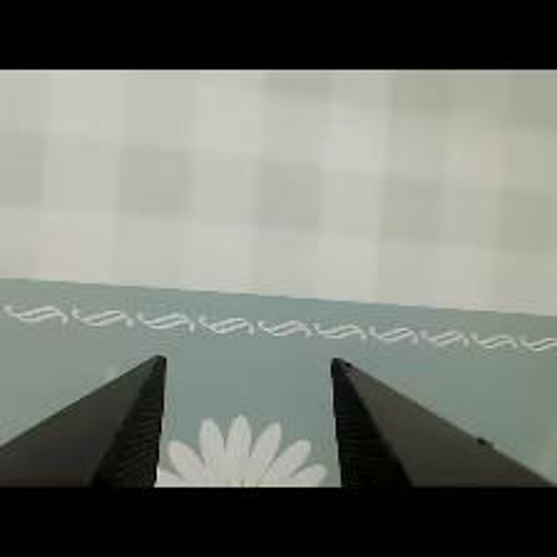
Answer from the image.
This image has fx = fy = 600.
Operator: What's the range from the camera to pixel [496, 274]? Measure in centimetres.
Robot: 37.5 centimetres.
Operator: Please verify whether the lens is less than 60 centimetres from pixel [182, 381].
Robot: Yes.
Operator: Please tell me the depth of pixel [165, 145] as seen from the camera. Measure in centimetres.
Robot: 33.0 centimetres.
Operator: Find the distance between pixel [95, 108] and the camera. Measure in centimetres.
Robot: 32.2 centimetres.
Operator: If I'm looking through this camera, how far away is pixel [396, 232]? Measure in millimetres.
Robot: 360 millimetres.
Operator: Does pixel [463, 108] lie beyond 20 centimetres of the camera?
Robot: Yes.
